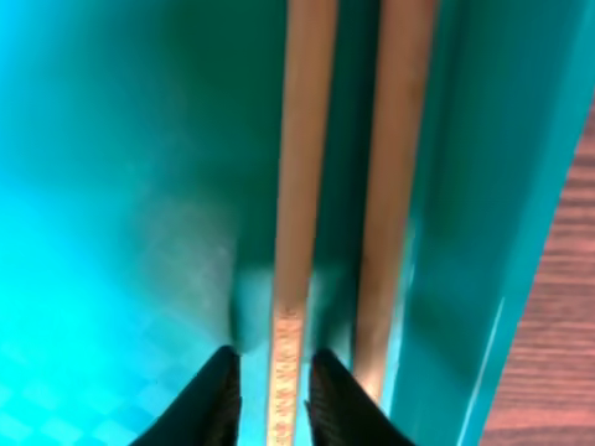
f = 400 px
Pixel (497, 322) is how far from the camera? Give it in inches. Round it.
3
Depth of pixel (210, 183) from the viewer? Give it in inches. Round it.
3
Pixel (445, 145) is how far from the camera? Give it in inches. Round it.
3
For the log: distance between pixel (210, 183) and pixel (93, 219)? Give it in inches. Round it.
1
From pixel (169, 41), how far is pixel (445, 145)? Give it in inches. Round it.
2
What depth would a depth sensor at the camera report for pixel (51, 145)? Give it in inches. Round it.
3
Camera-to-pixel (238, 250) range? Give it in inches. Round it.
3
Please tell me the depth of pixel (93, 219) as seen from the camera. Give it in inches. Round it.
3
